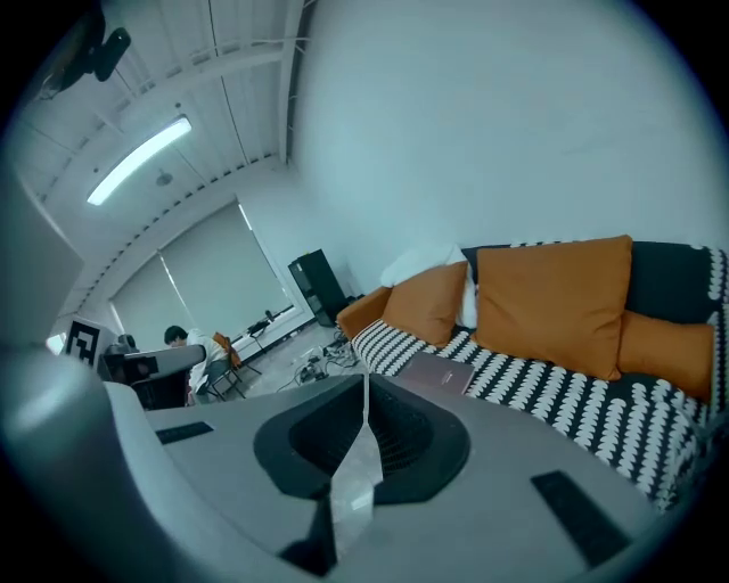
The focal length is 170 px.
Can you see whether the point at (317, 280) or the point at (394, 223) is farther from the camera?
The point at (317, 280) is farther.
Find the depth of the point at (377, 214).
Maybe 1.29 m.
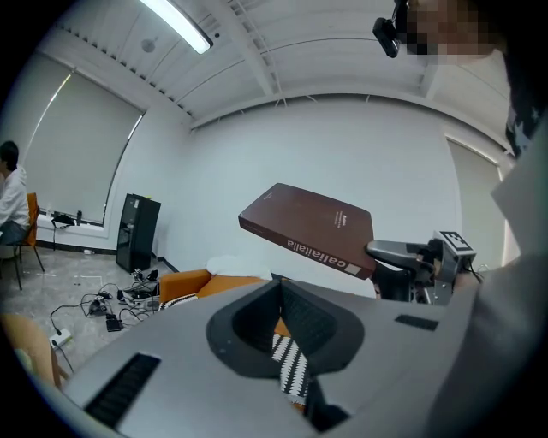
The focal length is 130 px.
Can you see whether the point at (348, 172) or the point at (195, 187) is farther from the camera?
The point at (195, 187) is farther.
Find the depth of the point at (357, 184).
Maybe 0.96 m.
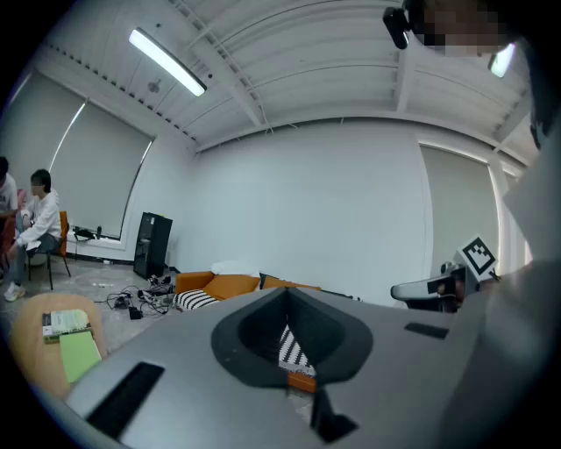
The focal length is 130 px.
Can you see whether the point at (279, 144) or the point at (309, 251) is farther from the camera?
The point at (279, 144) is farther.
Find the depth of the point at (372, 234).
Maybe 1.09 m.
